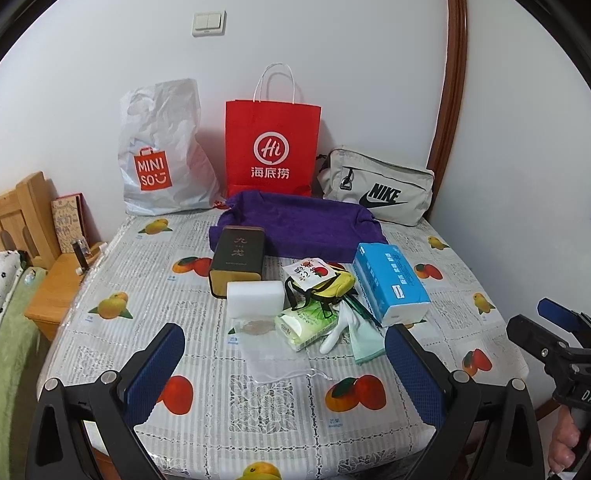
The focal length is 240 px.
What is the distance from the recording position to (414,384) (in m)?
0.07

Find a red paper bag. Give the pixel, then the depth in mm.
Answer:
[272,141], 547 mm

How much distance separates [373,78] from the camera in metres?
0.60

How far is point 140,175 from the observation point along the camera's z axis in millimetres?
455

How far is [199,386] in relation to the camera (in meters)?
0.24

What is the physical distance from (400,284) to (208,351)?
304mm

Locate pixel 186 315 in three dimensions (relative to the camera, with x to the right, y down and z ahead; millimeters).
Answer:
(-165, 113, 324)

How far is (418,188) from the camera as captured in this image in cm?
62.9

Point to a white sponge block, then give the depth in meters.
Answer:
[255,302], 0.320 meters

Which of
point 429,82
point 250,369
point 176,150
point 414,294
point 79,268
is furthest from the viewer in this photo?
point 429,82

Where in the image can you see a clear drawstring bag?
(268, 356)

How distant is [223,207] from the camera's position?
0.60 m

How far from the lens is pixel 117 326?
0.898 feet

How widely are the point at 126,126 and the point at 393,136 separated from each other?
77.7 cm

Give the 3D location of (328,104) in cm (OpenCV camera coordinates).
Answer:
(10.2, -40.5, 63.2)

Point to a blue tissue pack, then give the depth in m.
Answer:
(391, 284), 0.355 m

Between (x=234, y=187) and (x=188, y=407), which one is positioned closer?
(x=188, y=407)

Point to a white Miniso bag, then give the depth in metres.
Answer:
(164, 149), 0.428 metres

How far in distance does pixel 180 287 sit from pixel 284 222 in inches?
11.49

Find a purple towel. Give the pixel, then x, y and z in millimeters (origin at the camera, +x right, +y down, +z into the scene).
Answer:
[297, 223], at (5, -38, 571)

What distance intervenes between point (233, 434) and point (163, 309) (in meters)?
0.22

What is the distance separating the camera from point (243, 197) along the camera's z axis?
59.9cm

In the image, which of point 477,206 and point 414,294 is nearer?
point 414,294
